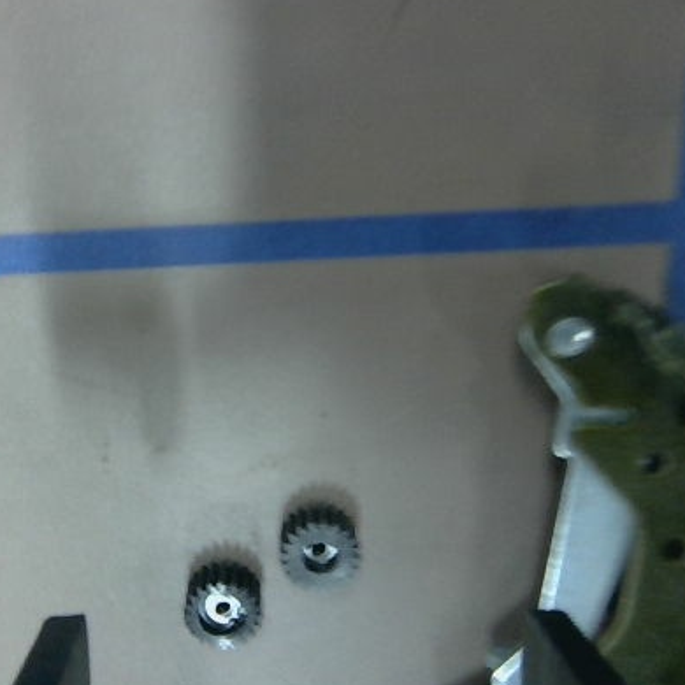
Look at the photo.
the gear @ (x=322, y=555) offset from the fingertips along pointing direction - 2.4 inches.
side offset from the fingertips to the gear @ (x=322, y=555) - 0.4 inches right.
